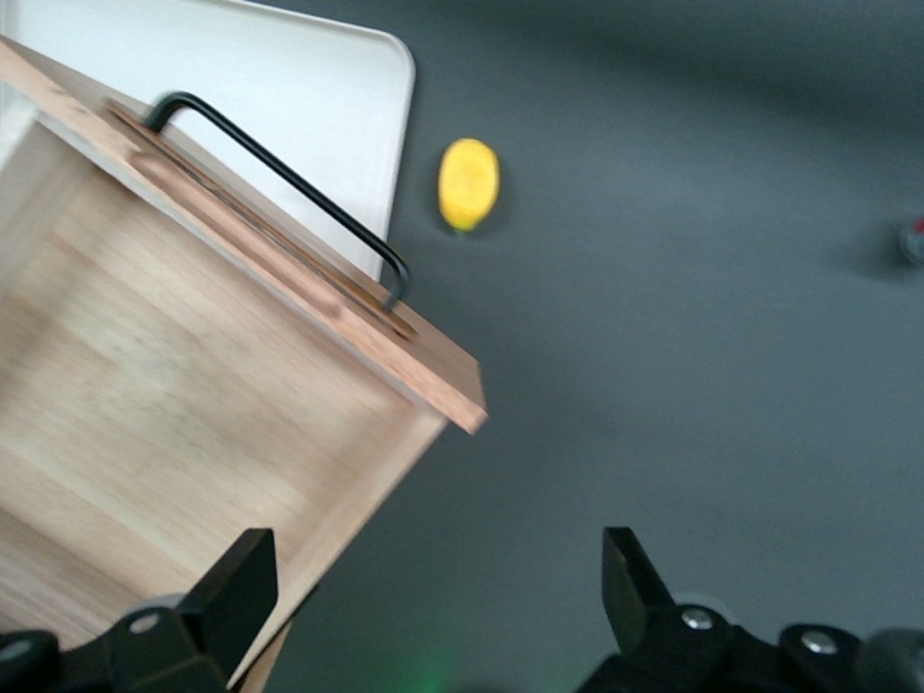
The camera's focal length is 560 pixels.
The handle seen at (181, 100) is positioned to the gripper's left.
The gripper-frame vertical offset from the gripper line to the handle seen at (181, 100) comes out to seventeen centimetres up.
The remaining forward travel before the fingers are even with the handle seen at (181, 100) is seventeen centimetres.
